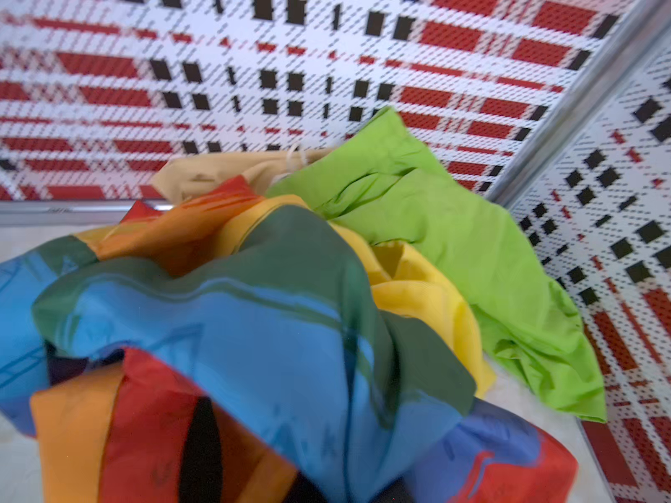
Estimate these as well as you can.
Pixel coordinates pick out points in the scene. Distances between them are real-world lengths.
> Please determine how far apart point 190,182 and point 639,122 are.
approx 56.5 centimeters
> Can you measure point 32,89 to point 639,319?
Roughly 71.3 centimeters.
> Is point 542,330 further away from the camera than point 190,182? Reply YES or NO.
NO
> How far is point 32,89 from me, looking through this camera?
Somewhere near 30.9 centimeters.
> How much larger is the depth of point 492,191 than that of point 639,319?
Something like 18.2 centimeters.
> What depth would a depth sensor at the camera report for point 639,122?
The camera is 30.1 centimeters from point 639,122.
